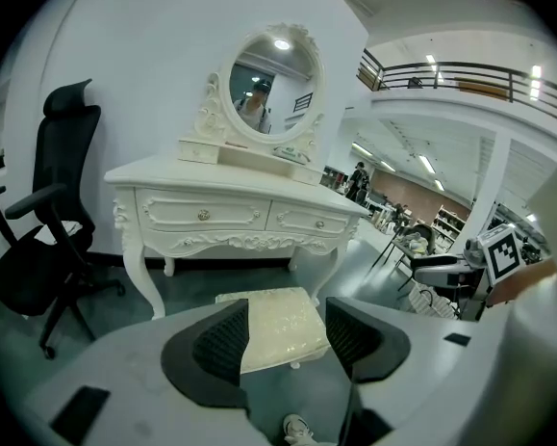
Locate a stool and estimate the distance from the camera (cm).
[282, 327], 38.6 centimetres
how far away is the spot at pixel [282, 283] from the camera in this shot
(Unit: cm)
108.0 centimetres
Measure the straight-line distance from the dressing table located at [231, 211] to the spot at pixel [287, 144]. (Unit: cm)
53.5 centimetres
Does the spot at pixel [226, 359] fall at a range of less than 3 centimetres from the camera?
no
